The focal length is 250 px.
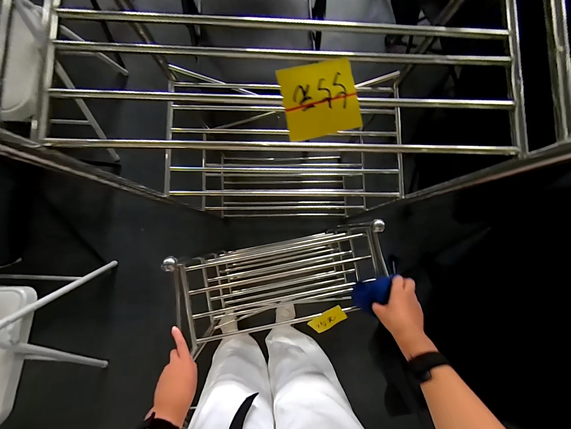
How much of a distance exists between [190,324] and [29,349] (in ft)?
1.896

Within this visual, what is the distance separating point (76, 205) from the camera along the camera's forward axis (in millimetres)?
1082

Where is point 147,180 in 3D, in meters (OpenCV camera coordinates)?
(-0.675, -0.164, 1.202)

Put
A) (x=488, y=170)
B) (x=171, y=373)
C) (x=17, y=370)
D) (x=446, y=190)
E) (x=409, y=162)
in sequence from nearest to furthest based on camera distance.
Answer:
(x=488, y=170)
(x=446, y=190)
(x=171, y=373)
(x=17, y=370)
(x=409, y=162)

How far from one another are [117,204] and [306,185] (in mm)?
883

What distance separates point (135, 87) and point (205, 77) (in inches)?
33.82

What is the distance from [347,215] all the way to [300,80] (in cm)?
90.2

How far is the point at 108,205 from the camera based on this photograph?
1.193 metres

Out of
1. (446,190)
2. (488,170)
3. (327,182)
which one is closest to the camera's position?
(488,170)

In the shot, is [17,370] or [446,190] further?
[17,370]

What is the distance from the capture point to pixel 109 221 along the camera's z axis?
117.8 centimetres

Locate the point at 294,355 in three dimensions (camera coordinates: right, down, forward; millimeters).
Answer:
(30, 468, 816)

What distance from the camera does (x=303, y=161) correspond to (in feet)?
4.134

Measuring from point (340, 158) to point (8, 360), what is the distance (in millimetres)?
1353

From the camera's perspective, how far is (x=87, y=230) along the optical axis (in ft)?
3.647

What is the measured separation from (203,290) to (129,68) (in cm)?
115.0

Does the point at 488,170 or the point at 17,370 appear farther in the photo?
the point at 17,370

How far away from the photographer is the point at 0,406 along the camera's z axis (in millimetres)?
687

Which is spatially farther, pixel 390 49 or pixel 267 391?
pixel 390 49

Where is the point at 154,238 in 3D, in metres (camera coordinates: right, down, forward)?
(-0.596, 0.108, 1.123)

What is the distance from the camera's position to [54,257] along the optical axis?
1111 mm

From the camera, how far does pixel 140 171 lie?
1184 mm

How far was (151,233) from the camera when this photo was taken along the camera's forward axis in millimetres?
1122
